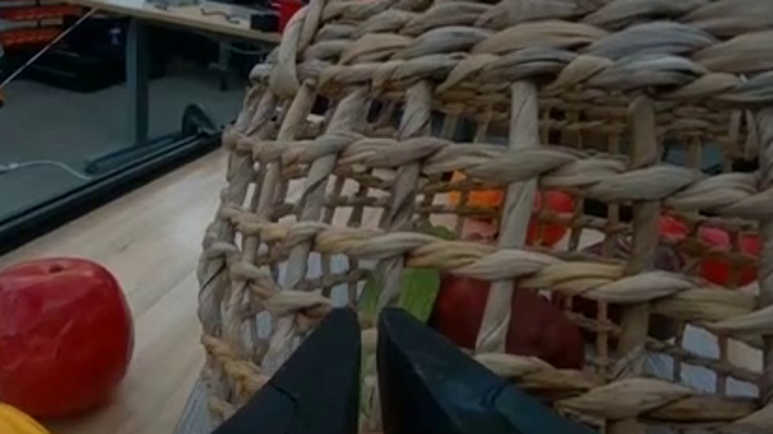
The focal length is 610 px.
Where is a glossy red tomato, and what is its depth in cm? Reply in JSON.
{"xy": [51, 332], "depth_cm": 29.6}
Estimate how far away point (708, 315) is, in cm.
10.3
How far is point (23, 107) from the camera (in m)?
3.426
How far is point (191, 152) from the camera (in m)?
0.751
